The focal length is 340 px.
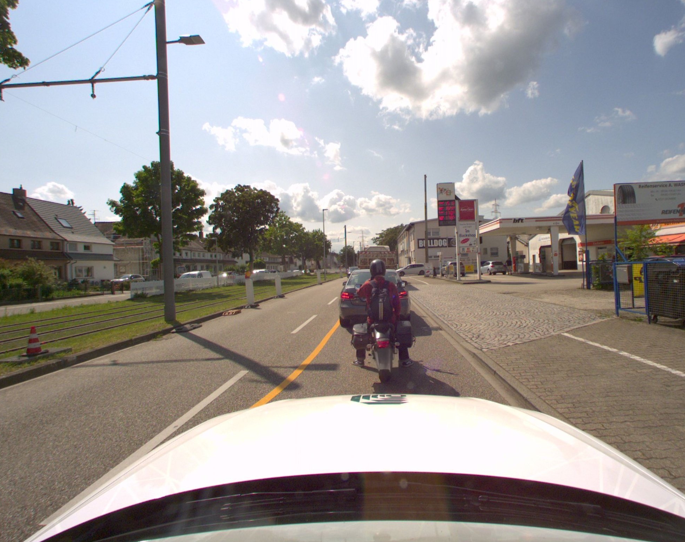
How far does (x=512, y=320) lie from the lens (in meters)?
8.27

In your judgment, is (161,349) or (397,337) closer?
(397,337)

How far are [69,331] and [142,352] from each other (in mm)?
5108

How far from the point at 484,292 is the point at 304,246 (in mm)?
59286

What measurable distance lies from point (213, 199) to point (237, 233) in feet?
21.3

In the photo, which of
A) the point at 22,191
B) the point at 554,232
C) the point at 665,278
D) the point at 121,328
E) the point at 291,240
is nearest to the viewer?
the point at 665,278

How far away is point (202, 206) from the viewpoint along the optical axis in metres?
27.5

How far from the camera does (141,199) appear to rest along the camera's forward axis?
24210mm

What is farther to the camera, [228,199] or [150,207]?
[228,199]

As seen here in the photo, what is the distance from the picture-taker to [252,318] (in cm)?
1141

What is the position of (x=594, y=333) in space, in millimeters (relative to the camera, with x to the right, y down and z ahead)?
(4899, 1189, 6196)

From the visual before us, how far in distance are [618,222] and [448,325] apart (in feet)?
15.8

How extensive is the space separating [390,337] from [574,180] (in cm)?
1603

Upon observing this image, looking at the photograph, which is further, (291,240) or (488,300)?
(291,240)

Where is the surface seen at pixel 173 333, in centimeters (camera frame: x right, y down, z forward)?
(-450, 165, 966)

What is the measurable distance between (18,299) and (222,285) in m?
13.7

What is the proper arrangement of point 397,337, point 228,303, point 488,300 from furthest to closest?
point 228,303, point 488,300, point 397,337

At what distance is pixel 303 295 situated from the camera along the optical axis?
19.3 meters

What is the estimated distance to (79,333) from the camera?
33.5 feet

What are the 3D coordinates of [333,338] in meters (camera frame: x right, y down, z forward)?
(-0.17, 1.53, 7.91)

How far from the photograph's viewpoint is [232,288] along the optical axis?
32.8 m

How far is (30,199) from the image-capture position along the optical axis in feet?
134

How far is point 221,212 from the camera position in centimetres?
4135
